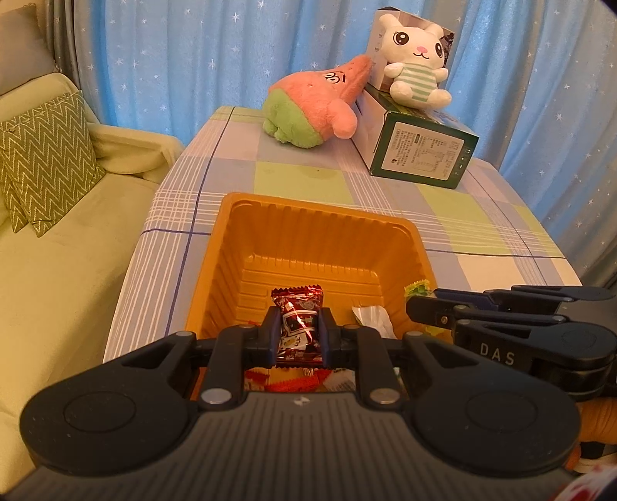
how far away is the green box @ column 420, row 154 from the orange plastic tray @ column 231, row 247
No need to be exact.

381 millimetres

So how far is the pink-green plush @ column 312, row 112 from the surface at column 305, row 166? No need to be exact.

98 millimetres

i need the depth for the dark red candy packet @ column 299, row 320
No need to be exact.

148 millimetres

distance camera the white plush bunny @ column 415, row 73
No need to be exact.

399 millimetres

